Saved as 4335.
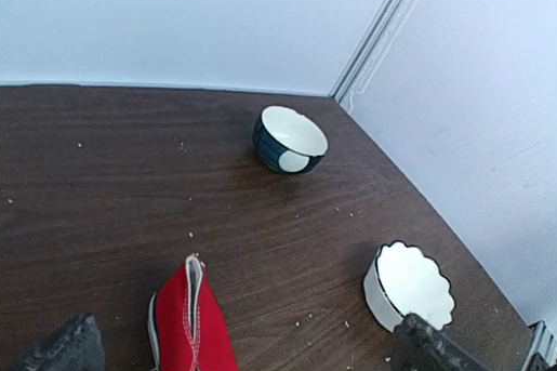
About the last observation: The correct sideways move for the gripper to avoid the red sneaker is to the right.
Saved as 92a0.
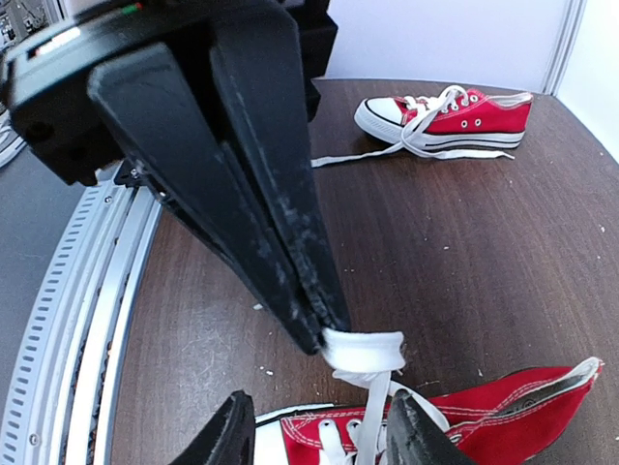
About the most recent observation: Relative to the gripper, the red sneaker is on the right.
